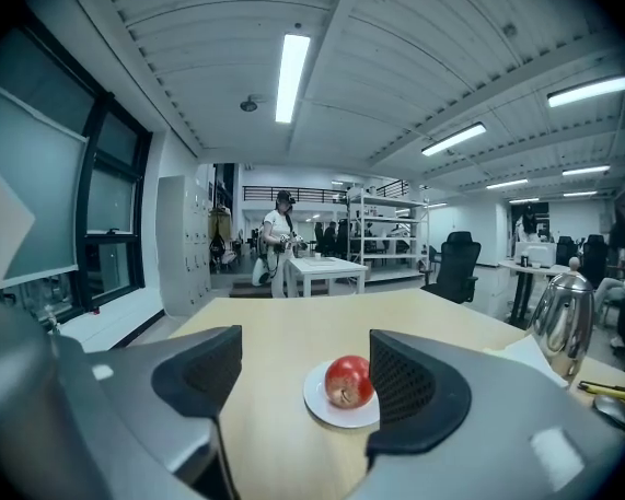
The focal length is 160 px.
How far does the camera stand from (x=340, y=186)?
506.3cm

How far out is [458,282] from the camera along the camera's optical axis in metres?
1.541

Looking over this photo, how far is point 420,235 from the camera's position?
368.3 cm

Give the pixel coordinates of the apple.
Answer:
[349,382]

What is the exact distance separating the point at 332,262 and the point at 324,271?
0.377 meters

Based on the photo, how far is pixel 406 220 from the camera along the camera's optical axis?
3192 mm

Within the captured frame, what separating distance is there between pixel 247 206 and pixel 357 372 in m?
5.159

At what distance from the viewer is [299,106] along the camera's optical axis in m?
1.730

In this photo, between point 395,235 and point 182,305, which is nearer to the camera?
point 182,305

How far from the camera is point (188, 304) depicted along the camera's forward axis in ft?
5.657

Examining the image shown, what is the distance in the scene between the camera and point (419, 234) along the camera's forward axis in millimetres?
3680

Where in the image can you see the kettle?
(562, 314)

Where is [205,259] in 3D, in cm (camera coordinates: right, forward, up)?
(-170.5, 233.5, -16.1)

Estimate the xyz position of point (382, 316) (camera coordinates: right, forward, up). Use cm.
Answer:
(23.2, 50.3, -22.1)

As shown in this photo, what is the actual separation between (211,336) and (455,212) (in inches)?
225.37

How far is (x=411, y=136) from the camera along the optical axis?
2.198 metres

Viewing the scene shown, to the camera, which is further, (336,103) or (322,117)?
(322,117)

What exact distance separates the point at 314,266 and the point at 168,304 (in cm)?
198.5

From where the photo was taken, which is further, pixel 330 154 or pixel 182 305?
pixel 330 154
